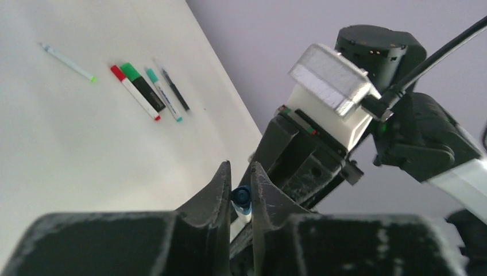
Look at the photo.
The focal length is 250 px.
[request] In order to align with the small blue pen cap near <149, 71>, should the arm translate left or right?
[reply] left
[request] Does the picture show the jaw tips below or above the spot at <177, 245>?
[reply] above
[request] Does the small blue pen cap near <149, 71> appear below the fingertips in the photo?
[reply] no
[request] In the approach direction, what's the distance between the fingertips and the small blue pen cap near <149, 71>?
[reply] around 33.8 centimeters
